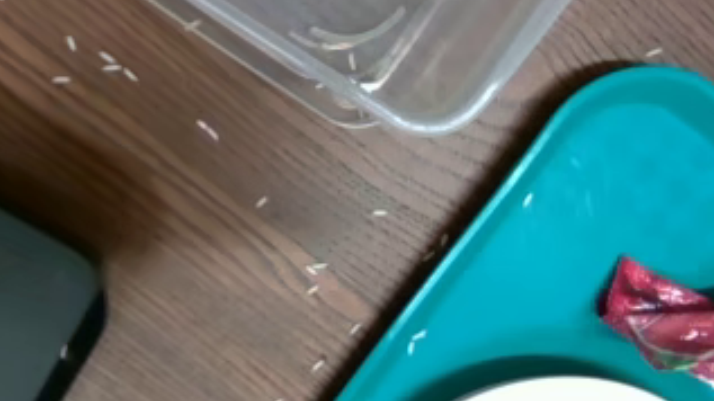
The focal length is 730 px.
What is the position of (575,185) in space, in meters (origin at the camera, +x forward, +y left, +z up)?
(0.327, -0.092, 0.005)

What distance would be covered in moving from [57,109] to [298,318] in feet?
0.45

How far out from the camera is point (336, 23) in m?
0.30

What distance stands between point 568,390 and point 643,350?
3.5cm

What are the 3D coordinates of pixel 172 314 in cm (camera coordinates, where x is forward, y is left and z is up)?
(31.4, 8.2, -5.0)

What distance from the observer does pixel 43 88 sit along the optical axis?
291 mm

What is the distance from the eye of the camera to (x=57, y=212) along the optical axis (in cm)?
29.9

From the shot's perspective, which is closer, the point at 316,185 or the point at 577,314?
the point at 316,185

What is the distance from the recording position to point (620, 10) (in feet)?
1.06

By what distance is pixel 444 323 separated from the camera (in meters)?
0.33

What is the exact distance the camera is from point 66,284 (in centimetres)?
30.1

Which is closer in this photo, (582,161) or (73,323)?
(73,323)

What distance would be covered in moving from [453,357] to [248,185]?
0.394ft

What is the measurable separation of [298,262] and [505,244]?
9.0 centimetres

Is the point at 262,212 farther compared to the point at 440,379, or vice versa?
the point at 440,379

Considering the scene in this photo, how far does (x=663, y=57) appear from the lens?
32.8cm

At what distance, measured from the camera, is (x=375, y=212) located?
32.0 centimetres

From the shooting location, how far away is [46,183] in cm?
29.7

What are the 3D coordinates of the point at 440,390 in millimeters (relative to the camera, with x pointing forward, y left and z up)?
(334, -37, -87)

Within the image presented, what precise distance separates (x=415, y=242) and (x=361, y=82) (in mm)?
73

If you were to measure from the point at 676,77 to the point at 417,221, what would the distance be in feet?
0.38
